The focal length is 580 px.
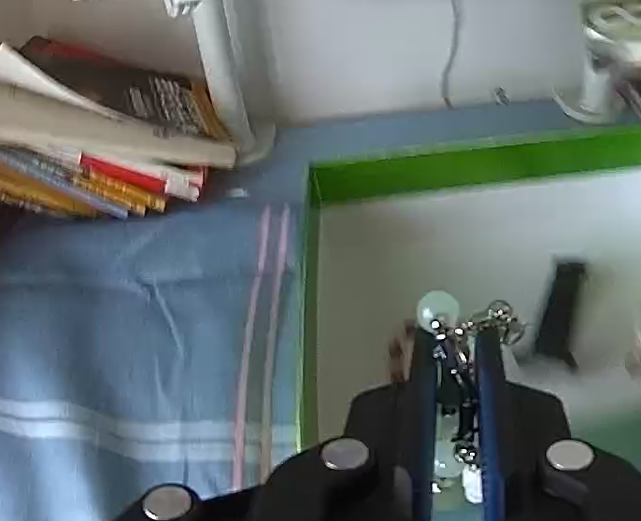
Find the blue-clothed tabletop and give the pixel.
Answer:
[78,353]

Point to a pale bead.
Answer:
(436, 309)

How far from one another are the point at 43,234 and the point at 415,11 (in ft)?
1.32

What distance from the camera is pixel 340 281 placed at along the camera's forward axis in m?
0.35

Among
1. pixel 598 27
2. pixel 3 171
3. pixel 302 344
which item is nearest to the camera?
pixel 302 344

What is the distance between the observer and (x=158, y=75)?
530 millimetres

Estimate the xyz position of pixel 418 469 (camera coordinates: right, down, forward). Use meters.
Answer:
(0.013, 0.031, 0.082)

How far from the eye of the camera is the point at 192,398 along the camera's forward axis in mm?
330

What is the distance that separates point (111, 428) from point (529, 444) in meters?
0.29

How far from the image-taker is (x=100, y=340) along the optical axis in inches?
14.87

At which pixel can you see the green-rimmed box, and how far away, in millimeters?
(499, 161), 348 millimeters

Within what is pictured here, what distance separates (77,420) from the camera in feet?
1.05

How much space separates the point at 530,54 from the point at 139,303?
1.435 ft

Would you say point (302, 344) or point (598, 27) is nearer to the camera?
point (302, 344)

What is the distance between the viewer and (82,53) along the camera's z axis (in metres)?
0.51

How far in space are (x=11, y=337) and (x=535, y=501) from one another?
1.368 feet

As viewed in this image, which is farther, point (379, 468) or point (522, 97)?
point (522, 97)

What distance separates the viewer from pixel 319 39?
53.1cm

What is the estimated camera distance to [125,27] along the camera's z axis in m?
0.52

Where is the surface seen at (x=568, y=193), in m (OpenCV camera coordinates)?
(0.165, -0.044, 0.358)
